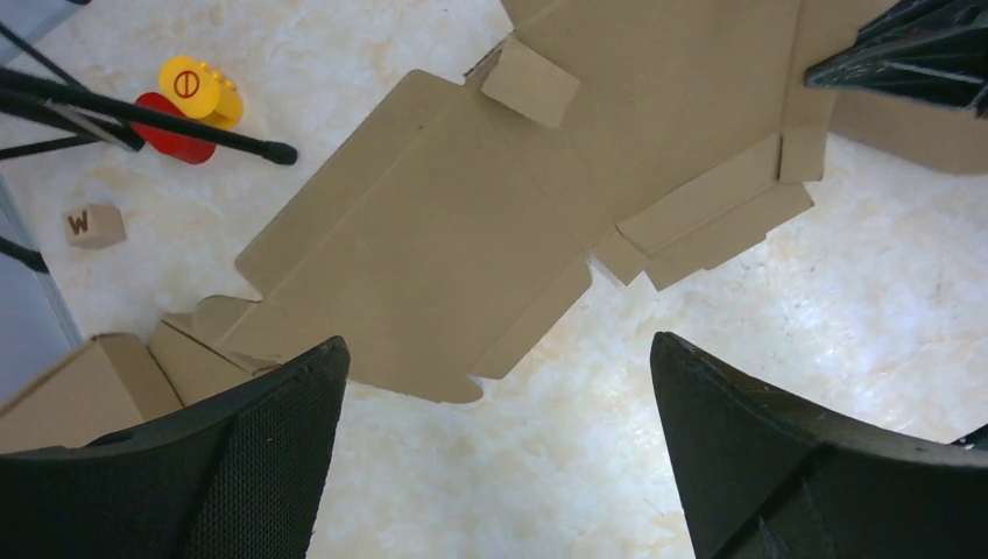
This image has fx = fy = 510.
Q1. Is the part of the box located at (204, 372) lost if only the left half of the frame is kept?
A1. no

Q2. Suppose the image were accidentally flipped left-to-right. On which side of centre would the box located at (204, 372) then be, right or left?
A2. right

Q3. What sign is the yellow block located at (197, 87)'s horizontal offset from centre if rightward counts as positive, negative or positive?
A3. negative

